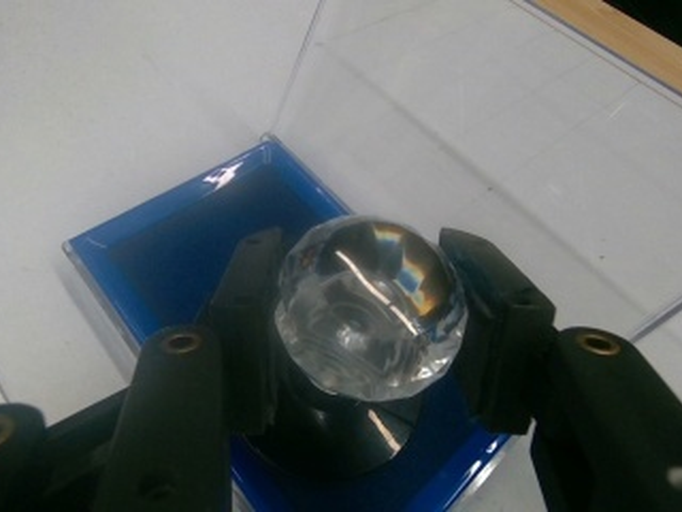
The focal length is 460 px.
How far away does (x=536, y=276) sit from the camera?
187mm

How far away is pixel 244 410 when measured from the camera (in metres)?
0.079

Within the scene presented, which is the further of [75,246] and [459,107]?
[459,107]

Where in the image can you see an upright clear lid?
(467, 137)

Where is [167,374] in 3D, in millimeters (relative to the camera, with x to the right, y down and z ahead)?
(-24, 16, 64)

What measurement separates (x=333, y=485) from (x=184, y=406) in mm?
73

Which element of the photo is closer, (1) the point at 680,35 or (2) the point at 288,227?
(2) the point at 288,227

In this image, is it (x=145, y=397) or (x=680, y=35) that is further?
(x=680, y=35)

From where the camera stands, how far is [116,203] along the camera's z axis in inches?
6.87

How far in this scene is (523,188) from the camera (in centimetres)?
21.2

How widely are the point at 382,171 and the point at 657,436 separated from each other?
162 mm

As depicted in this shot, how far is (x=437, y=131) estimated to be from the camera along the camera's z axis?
0.224m

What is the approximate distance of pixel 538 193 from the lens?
0.212 metres

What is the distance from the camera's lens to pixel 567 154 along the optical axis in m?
0.230

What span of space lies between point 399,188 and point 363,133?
0.035m

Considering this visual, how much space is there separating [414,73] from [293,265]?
7.51 inches

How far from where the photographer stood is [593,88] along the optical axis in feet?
0.863

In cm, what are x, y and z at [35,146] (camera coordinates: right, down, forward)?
(-12.5, -4.5, 18.3)
